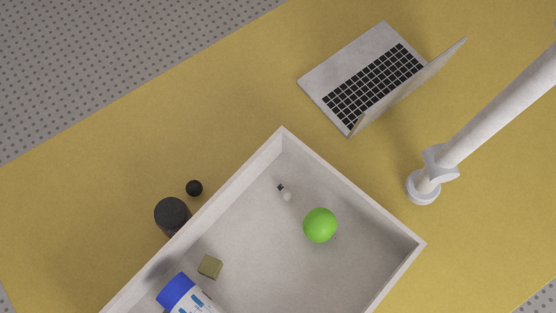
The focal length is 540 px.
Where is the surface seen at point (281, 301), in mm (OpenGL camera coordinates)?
(7, -316, -1187)

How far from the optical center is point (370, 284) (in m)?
1.199

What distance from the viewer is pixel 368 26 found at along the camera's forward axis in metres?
1.447

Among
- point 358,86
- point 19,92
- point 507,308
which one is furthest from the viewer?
point 19,92

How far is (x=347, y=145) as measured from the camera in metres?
1.323

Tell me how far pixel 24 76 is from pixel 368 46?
5.614 ft

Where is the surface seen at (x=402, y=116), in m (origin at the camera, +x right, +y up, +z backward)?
(0.309, 0.099, -1.350)

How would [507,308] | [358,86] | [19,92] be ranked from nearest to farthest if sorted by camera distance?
[507,308], [358,86], [19,92]

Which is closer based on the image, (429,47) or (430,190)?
(430,190)

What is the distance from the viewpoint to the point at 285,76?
1.394 meters

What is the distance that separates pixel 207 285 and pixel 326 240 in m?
0.280

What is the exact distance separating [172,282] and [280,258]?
0.259m

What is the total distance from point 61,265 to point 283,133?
0.580 meters

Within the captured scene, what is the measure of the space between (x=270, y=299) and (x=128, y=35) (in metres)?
1.714

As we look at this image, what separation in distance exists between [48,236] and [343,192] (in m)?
0.680

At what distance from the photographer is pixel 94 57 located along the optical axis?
2.465 m

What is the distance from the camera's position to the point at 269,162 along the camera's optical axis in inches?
50.86

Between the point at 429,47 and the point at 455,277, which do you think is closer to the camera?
the point at 455,277

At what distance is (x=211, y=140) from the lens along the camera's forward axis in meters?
1.330

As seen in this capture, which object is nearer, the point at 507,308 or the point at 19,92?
the point at 507,308

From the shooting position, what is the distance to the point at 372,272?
1209 millimetres

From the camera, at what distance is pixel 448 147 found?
40.87 inches

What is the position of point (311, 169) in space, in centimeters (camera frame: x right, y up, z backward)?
(7.7, -2.9, -125.8)
